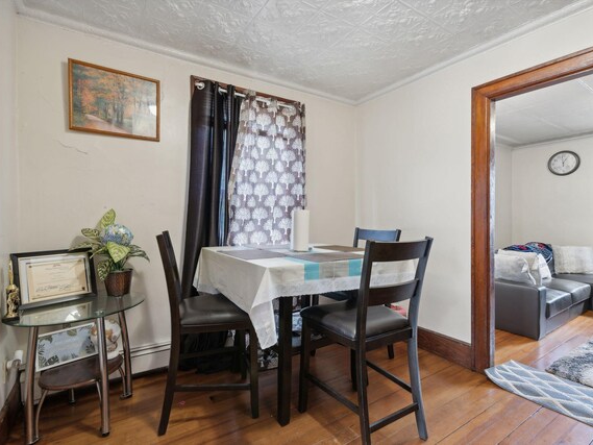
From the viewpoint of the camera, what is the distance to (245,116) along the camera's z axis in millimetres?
2480

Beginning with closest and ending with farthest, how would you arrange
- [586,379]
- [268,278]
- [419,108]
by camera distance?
[268,278]
[586,379]
[419,108]

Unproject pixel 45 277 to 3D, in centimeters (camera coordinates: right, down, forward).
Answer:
(-139, 30, 163)

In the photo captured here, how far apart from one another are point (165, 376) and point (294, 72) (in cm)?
257

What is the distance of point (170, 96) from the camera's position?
2206mm

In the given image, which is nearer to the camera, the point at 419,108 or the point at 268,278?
the point at 268,278

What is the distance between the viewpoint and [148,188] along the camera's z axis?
7.00 ft

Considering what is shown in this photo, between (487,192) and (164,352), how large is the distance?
8.52ft

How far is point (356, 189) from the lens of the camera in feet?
10.9

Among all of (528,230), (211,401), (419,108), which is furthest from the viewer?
(528,230)

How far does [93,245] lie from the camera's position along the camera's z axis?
1.79 m

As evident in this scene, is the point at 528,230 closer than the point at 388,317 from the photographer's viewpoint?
No

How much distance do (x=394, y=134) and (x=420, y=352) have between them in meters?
1.95

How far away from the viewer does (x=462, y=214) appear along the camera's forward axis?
7.86 feet

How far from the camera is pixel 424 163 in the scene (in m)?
2.67

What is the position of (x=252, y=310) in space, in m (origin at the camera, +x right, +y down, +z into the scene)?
(-0.20, 0.40, 1.40)

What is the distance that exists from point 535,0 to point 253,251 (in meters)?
2.19

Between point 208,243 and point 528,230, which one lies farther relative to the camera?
point 528,230

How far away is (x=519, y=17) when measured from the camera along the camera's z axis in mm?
1932

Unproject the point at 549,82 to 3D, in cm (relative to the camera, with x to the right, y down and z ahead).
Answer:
(160, -89, 200)

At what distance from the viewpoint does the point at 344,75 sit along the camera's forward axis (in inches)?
105

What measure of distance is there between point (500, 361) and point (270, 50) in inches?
116

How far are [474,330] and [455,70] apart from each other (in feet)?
6.56
